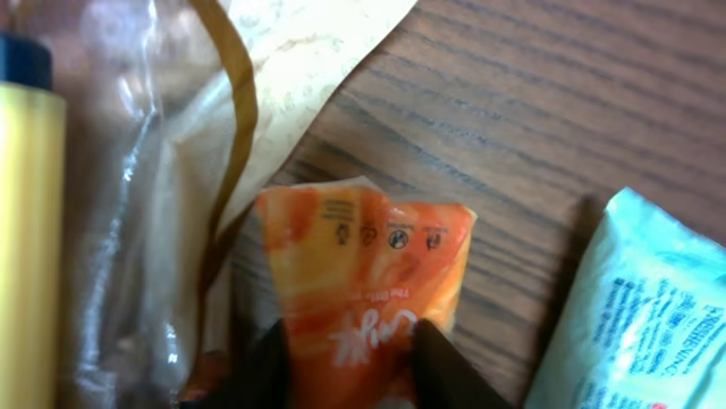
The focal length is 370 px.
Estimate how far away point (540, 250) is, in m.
0.111
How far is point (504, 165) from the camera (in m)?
0.110
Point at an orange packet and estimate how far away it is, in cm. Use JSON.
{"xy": [366, 251], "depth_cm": 8.4}
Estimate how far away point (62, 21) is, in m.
0.067
